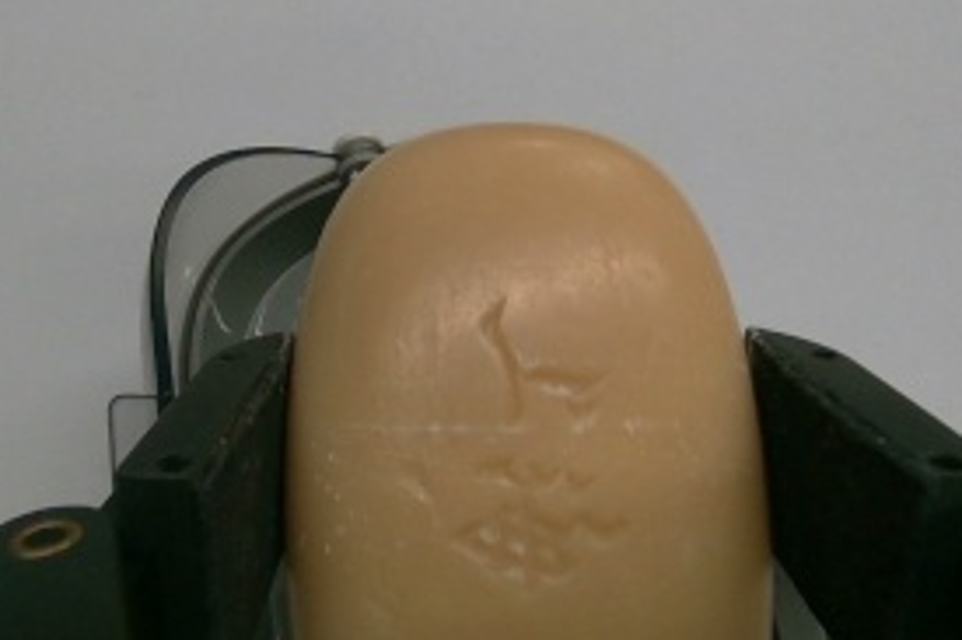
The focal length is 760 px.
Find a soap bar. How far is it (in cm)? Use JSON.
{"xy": [533, 557], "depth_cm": 7.3}
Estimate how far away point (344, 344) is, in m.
0.082
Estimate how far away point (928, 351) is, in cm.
18.9
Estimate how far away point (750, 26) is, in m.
0.247
